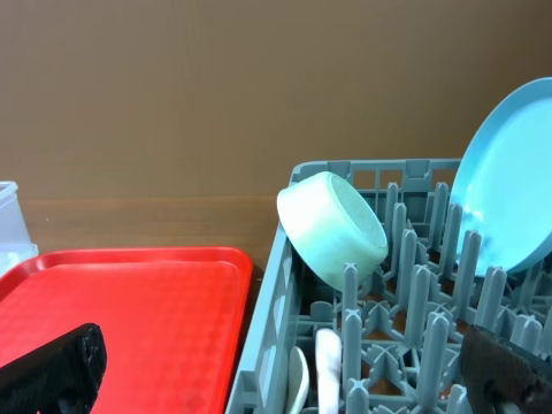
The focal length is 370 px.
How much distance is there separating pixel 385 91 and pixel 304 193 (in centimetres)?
29.6

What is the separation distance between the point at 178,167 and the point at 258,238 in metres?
0.214

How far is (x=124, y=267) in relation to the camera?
46.5 cm

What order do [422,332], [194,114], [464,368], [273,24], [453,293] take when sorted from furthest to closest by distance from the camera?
1. [194,114]
2. [273,24]
3. [453,293]
4. [422,332]
5. [464,368]

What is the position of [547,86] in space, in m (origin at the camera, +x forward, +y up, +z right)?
(0.316, 0.104, 0.236)

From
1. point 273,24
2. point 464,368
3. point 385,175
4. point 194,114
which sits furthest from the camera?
point 194,114

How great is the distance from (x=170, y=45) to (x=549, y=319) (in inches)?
21.85

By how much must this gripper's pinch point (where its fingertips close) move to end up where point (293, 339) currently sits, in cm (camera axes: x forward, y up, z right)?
(21.8, -7.7, 1.3)

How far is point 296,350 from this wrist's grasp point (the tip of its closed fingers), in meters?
0.195

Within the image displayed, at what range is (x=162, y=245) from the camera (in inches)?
20.12

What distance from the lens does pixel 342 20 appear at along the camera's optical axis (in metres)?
0.505

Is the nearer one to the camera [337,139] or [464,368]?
[464,368]

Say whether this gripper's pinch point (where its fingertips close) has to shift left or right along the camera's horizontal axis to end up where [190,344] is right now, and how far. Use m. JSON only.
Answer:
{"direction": "left", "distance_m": 0.080}

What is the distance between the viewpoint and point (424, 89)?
0.530m

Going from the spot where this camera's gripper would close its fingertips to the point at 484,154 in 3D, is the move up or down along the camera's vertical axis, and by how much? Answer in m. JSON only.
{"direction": "up", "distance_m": 0.092}

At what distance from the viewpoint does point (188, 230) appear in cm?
54.3

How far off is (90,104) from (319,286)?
48.0 cm

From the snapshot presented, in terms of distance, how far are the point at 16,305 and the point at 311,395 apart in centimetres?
34.7

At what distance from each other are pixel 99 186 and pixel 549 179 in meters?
0.648

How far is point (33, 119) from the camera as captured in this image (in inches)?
24.53

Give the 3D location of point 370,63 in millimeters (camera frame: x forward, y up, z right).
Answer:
(525, 203, 135)

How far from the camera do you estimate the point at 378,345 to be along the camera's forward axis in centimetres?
30.6

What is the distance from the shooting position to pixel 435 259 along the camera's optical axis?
0.418 m

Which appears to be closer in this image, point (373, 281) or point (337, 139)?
point (373, 281)

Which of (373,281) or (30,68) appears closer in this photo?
(373,281)

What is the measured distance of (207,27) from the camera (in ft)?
1.739

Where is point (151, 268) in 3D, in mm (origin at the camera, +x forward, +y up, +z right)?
(461, -76, -153)
